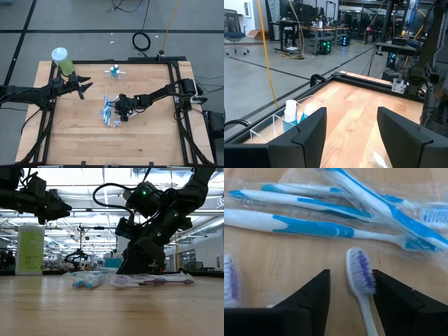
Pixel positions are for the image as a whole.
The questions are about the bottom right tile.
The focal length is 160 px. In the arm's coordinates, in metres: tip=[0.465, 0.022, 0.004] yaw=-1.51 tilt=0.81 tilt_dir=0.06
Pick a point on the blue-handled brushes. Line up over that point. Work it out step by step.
Blue-handled brushes: at (325, 210)
Where the gripper would land: (350, 275)
Gap right in the image ≈ -0.018 m
Gap up in the image ≈ 0.049 m
Image right, in the arm's axes = (cos(yaw), sin(yaw)) = (cos(-1.51), sin(-1.51)) = (0.061, -0.998)
Image up, in the arm's axes = (-sin(yaw), cos(yaw)) = (0.998, 0.061)
Move = gap right × image right + gap up × image up = -0.018 × (0.061, -0.998) + 0.049 × (0.998, 0.061) = (0.048, 0.021) m
Target = tip + move = (0.465, 0.022) + (0.048, 0.021) = (0.513, 0.043) m
Length of the move = √(0.048² + 0.021²) = 0.052 m
Already lined up (within 0.02 m)? 0.052 ≥ 0.02, so no
